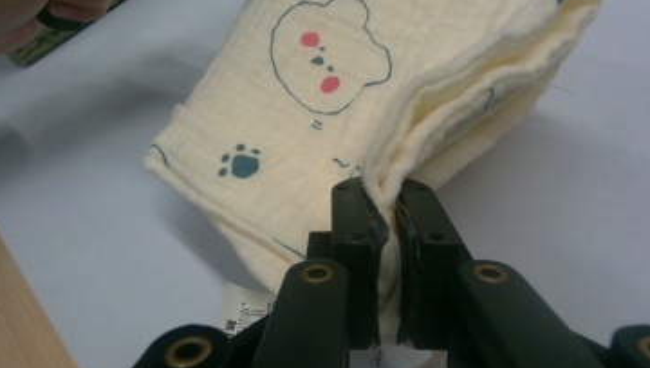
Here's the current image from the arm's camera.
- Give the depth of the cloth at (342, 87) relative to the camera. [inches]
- 5.6 in.
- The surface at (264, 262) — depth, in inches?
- 4.5 in.
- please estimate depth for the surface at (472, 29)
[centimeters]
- 12.0 cm.
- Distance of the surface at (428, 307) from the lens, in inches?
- 2.9 in.
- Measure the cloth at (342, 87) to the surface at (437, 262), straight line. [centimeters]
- 8.5 cm.
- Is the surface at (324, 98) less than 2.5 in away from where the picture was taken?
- No.
